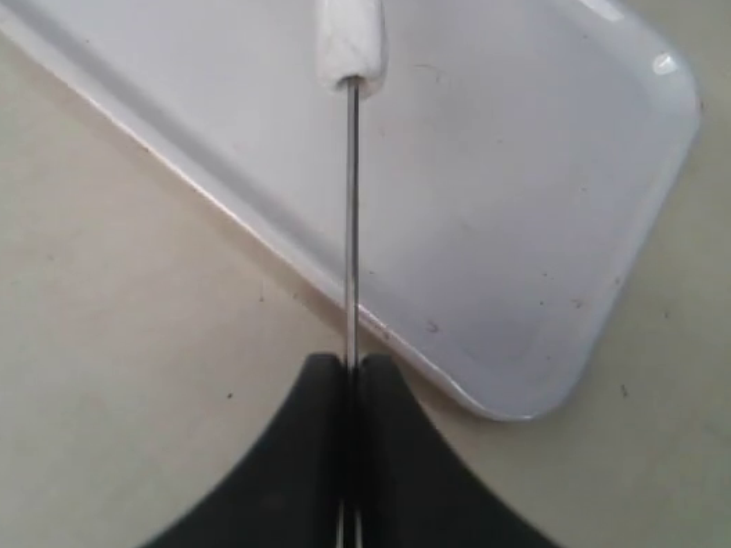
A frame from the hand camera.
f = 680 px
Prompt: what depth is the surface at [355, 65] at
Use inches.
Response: About 4.7 inches.

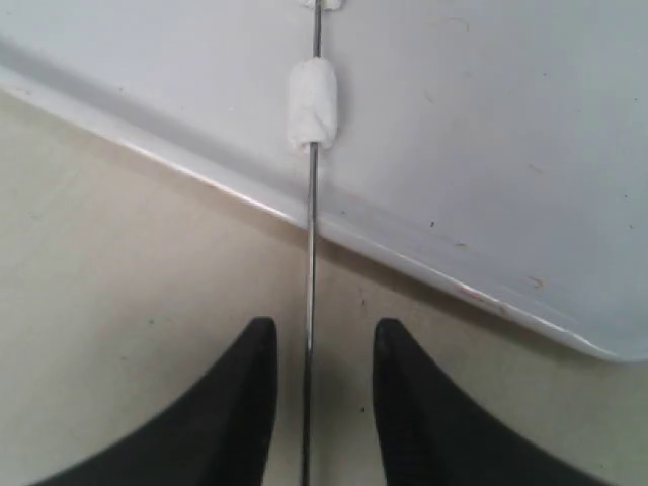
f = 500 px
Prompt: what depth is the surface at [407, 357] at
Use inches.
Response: About 3.8 inches.

